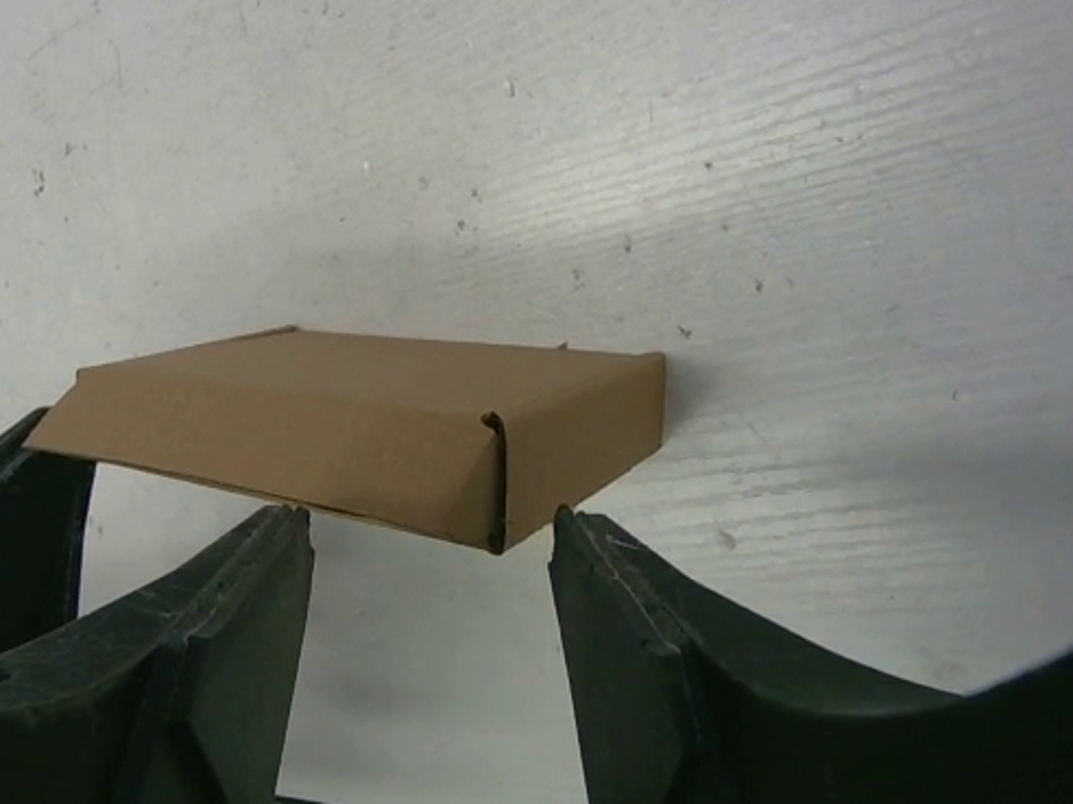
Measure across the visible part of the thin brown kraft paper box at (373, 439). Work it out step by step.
Actual size ≈ 14.9 cm
Edges: (44, 417), (642, 457)
Size in the image = √((642 − 44)² + (457 − 417)²) = 599 px
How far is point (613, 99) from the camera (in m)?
0.215
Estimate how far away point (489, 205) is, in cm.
24.0
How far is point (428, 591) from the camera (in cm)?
27.6
